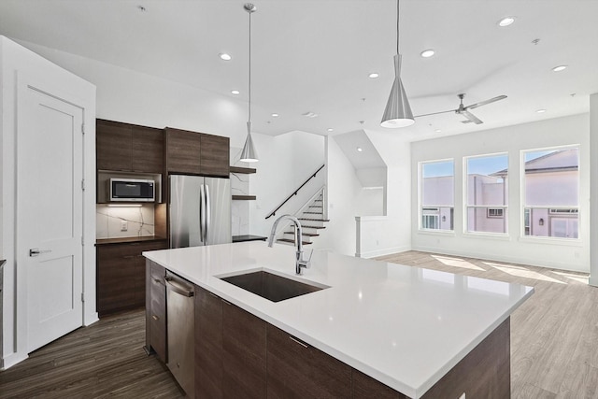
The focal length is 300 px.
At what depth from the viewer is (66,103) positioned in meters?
3.14

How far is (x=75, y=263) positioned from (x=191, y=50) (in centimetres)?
265

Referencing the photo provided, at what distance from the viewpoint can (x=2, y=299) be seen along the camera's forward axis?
250 centimetres

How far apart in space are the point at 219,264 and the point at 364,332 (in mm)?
1390

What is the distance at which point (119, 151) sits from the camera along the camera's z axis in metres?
3.84

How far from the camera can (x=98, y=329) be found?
3.25 metres

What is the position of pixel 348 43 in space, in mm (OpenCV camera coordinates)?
(531, -1659, 3199)

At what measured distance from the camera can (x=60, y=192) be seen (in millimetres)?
3090

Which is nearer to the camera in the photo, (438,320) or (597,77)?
(438,320)

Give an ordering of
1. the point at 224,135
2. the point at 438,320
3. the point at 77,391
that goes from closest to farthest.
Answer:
1. the point at 438,320
2. the point at 77,391
3. the point at 224,135

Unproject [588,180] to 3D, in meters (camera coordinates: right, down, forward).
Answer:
(5.61, -0.36, 5.84)

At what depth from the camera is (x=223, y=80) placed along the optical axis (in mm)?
4191

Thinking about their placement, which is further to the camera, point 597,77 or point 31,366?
point 597,77

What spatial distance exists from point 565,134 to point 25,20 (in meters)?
8.60

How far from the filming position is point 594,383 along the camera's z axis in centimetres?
233

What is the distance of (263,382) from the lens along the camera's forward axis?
1.28m

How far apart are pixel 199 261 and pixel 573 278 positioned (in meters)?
6.51

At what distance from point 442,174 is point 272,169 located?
15.0 ft

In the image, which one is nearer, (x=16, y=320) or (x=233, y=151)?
(x=16, y=320)

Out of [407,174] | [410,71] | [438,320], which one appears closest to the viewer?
[438,320]

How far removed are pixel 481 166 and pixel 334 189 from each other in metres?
3.64

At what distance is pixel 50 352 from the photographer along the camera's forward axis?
9.05 ft

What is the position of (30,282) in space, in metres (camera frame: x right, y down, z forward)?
(-2.46, 0.76, 2.75)
